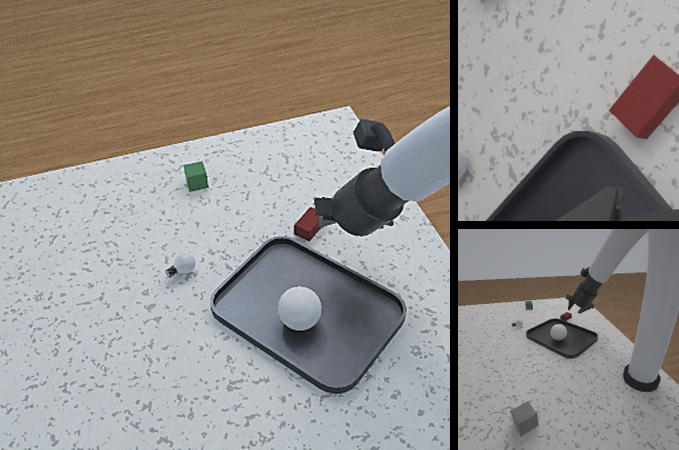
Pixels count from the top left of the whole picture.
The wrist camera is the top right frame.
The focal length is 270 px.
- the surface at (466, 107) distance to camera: 12 inches
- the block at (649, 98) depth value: 7 inches
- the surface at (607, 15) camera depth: 9 inches
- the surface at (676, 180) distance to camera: 7 inches
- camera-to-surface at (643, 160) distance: 7 inches
